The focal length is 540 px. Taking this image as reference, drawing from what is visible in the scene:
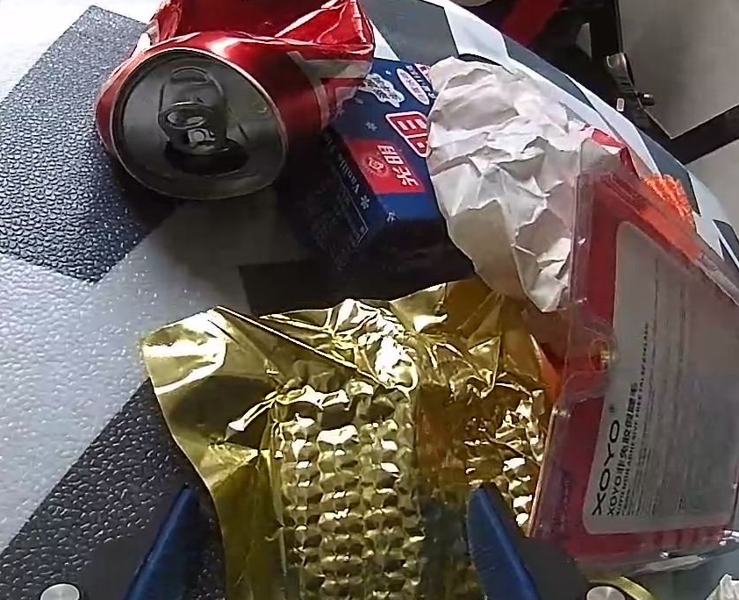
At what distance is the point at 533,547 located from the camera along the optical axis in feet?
0.292

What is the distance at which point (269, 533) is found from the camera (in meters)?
0.110

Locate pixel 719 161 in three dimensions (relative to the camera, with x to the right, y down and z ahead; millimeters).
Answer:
(833, -347, 1063)

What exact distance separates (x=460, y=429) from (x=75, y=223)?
0.402 ft

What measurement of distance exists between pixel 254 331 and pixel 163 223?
55 millimetres

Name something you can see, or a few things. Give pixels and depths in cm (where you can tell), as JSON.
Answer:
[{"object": "crushed red can", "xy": [227, 96], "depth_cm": 13.2}, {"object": "blue box", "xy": [376, 184], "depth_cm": 15.3}, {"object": "clear blister pack", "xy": [657, 403]}]

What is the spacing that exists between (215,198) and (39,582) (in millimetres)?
120

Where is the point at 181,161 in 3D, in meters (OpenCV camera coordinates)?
(-0.054, -0.042, 0.149)

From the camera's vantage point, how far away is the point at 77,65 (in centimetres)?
17.8

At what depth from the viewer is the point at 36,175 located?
0.474 ft

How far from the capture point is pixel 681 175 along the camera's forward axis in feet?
1.704

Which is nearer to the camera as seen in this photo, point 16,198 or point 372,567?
point 372,567

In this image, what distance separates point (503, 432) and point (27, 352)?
0.119 m

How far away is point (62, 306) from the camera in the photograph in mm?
128

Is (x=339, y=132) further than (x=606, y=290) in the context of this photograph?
Yes

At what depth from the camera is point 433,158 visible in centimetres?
14.4

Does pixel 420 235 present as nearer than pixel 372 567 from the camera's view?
No

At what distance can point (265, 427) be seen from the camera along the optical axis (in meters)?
0.120
